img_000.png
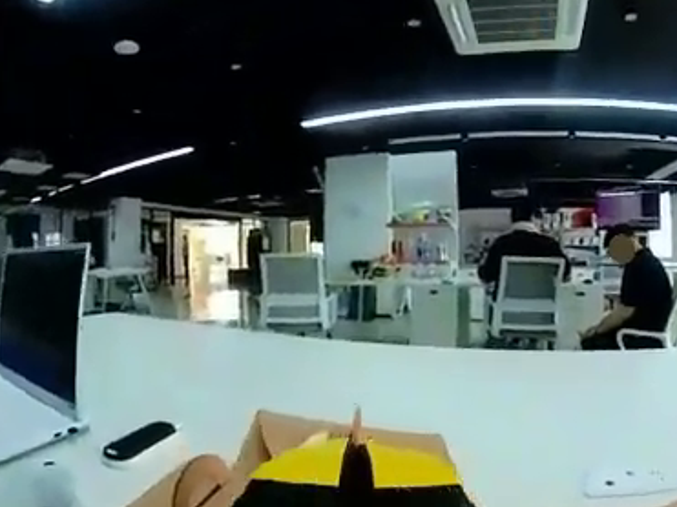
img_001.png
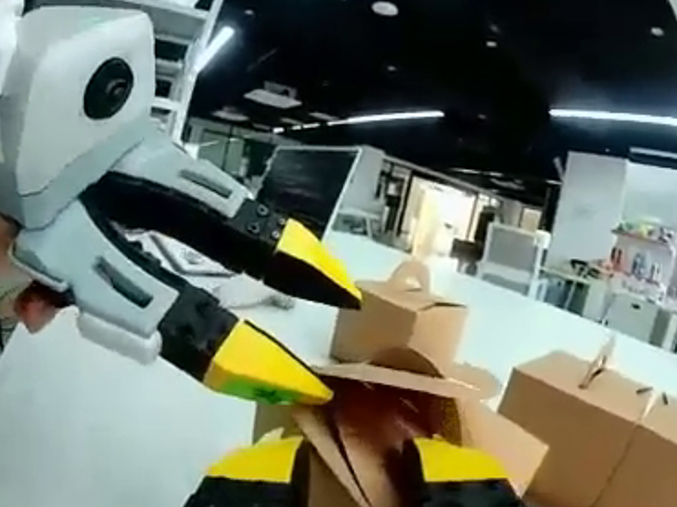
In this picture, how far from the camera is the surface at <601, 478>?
About 0.17 m
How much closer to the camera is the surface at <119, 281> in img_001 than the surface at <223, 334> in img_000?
1.01 m
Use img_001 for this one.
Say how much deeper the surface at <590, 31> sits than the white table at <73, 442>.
About 1.91 m
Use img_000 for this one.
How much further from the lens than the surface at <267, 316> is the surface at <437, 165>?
About 1.24 m
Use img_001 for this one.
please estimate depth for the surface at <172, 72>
About 2.93 m
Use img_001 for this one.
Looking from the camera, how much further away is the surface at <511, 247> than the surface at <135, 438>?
About 2.42 m
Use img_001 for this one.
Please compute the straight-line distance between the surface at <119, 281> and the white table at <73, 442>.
About 0.14 m
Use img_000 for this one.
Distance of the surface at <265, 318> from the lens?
About 2.70 m
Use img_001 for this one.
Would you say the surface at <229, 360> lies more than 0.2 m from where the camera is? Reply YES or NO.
NO
